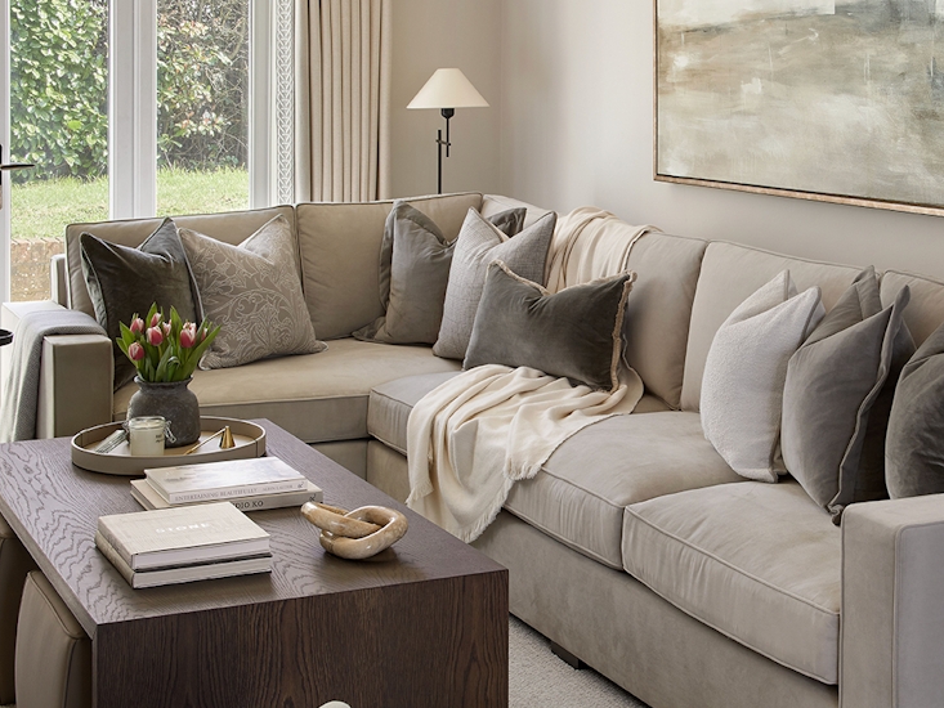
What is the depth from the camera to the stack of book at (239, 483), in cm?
298.0
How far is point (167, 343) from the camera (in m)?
3.34
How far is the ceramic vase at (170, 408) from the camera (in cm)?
338.5
